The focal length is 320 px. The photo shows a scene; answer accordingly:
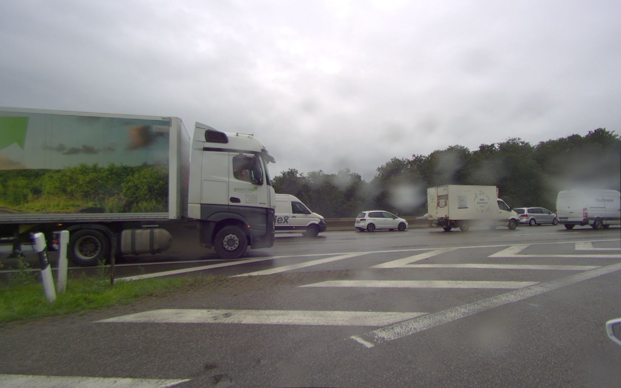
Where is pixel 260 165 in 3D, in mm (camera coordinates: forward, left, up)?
(9767, 1600, 924)

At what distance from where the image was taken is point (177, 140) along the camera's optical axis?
30.0 feet

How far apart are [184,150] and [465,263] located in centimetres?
796

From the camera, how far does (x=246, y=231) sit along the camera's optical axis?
9524 mm

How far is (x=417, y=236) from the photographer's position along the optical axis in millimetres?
15416

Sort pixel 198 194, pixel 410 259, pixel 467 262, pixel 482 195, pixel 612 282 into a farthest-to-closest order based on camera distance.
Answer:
pixel 482 195, pixel 198 194, pixel 410 259, pixel 467 262, pixel 612 282

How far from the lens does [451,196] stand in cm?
2199

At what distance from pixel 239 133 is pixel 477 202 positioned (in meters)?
19.1

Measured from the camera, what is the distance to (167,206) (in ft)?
29.4

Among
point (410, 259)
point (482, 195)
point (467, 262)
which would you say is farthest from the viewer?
point (482, 195)

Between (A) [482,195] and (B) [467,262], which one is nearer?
(B) [467,262]

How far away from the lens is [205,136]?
9371mm

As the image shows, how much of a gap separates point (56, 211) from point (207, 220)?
12.2 feet

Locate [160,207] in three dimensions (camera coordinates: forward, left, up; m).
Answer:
(8.90, 4.26, -0.31)

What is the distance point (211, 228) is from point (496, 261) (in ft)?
25.0

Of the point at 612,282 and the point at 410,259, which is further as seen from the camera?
the point at 410,259

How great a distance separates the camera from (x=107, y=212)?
857 centimetres

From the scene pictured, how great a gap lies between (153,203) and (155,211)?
0.22m

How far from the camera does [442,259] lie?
7991 mm

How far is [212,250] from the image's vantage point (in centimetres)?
920

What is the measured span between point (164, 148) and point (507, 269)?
9.13 metres

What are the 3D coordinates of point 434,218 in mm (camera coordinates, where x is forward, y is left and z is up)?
(22932, -8728, -1513)

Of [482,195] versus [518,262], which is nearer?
[518,262]
